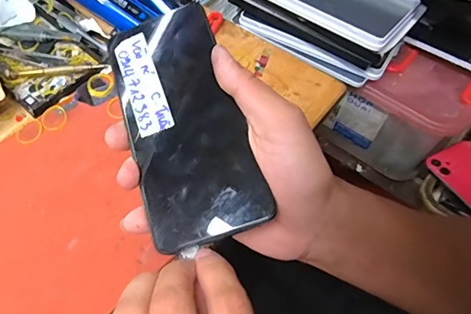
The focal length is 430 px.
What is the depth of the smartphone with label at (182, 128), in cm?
27.7
